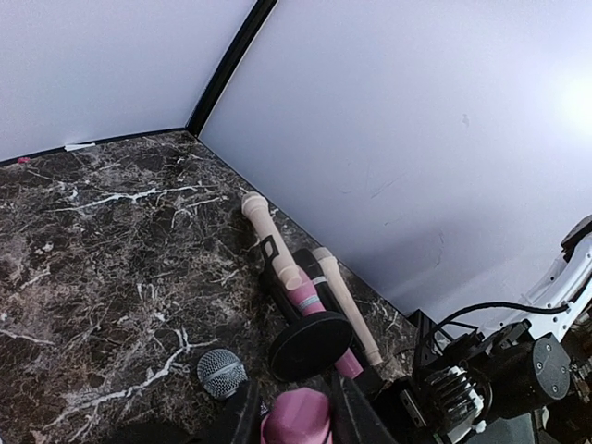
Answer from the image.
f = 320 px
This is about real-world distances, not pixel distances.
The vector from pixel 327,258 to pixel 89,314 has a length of 16 in.
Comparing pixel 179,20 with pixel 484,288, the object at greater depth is pixel 484,288.
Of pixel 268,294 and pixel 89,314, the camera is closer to pixel 89,314.
